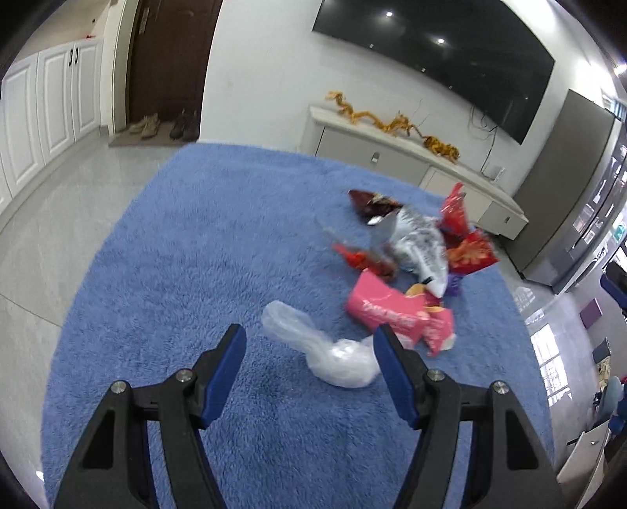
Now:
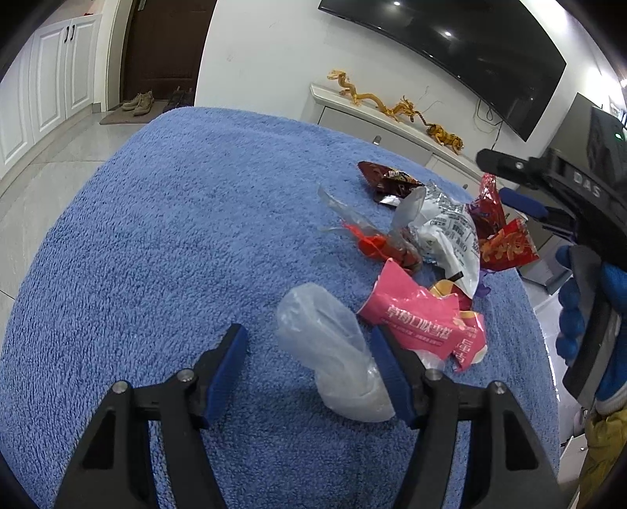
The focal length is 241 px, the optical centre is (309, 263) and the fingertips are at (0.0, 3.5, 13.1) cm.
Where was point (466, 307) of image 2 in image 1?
[434, 304]
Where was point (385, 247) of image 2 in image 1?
[366, 261]
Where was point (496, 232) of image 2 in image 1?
[461, 242]
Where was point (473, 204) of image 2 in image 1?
[442, 220]
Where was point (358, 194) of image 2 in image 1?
[349, 217]
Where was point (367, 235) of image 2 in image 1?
[351, 253]
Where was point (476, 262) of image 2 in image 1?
[444, 268]
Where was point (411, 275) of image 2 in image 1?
[389, 281]
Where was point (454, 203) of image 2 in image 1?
[427, 220]
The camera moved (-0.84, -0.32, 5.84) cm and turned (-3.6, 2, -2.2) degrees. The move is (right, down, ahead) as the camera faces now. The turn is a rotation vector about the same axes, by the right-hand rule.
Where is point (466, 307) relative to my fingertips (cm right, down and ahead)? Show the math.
In image 1: (434, 304)
Lens distortion: too large to triangulate
Depth by eye ~ 15.6 cm
Right of the camera ~ 12.1 cm
Down from the camera ~ 3.4 cm
Offset = (right, down, depth) - fingertips = (12.1, 3.4, 15.6) - (0.0, 3.5, 13.1) = (12.1, -0.1, 2.5) cm
Would closing now pinch that exact spot? no
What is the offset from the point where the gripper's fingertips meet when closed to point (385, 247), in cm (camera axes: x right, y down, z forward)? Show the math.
In image 1: (366, 261)
Lens distortion: too large to triangulate
Depth by eye ~ 16.5 cm
Right of the camera ~ 5.4 cm
Down from the camera ~ -1.1 cm
Offset = (right, down, depth) - fingertips = (5.4, -1.1, 16.5) - (0.0, 3.5, 13.1) = (5.4, -4.6, 3.4) cm
Would closing now pinch that exact spot? no
